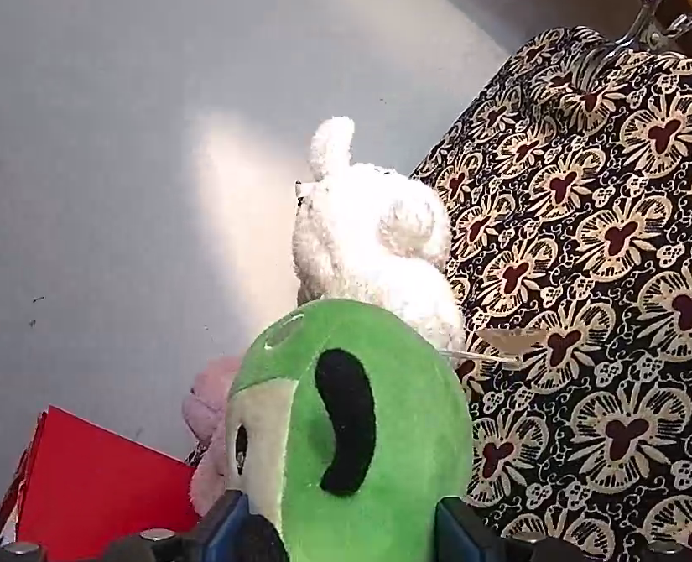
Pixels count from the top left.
Q1. How far is the point at (278, 488) from where the picture was taken? I need it in inches.
A1. 5.1

Q2. Camera-to-point at (673, 224) range? I need it in inches.
A2. 8.0

Q3. What is the Euclidean distance between the point at (224, 39) and the point at (31, 484)? I need it in inches.
A3. 11.4

Q4. Any idea how far the point at (450, 70) is from the point at (278, 488)? I need it in inches.
A4. 12.9

Q5. What's the camera depth reading for the point at (652, 348)? I need it in inches.
A5. 7.3

Q6. Okay, the point at (444, 551) versus the point at (450, 70): which one's closer to the camera?
A6. point at (444, 551)

Q7. What's the 3D distance the point at (673, 224) to the point at (652, 348)? I need it in inches.
A7. 1.9

Q8. Depth of the point at (31, 484) from the viewer? I need it in inches.
A8. 12.6

